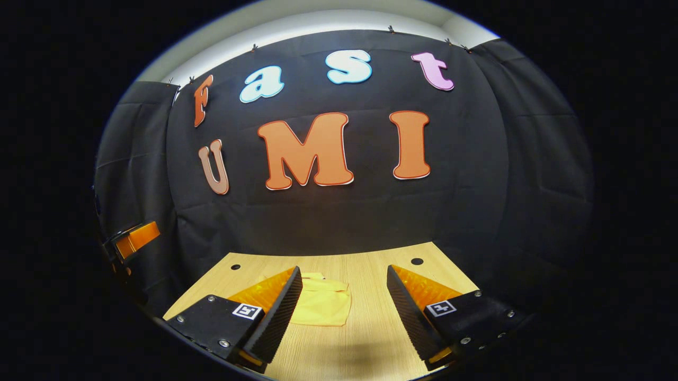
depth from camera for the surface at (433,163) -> 65.4 cm
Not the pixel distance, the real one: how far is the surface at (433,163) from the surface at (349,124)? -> 40.5 cm
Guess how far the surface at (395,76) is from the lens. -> 54.6 cm
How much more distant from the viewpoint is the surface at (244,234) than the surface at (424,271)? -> 23.0 cm
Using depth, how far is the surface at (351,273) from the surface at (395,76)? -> 98.8 cm
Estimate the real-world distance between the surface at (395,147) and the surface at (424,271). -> 58.6 cm
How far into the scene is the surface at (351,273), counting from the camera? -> 63.9 cm
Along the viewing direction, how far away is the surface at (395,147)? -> 64.2 cm
